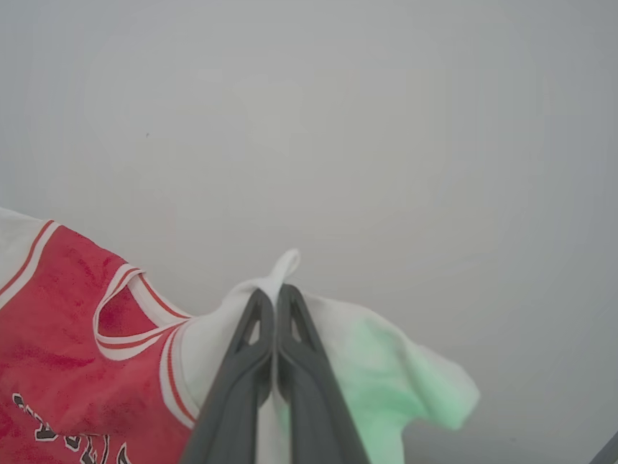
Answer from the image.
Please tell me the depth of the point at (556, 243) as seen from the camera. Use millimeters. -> Around 444 mm.
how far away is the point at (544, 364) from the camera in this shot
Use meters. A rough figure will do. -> Around 0.51 m.
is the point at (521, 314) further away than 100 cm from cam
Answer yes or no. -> No.
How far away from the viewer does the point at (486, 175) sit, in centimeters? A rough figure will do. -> Around 44 cm.
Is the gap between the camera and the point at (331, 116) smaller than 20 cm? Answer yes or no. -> No.
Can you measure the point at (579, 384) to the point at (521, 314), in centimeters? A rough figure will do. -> Around 13 cm.
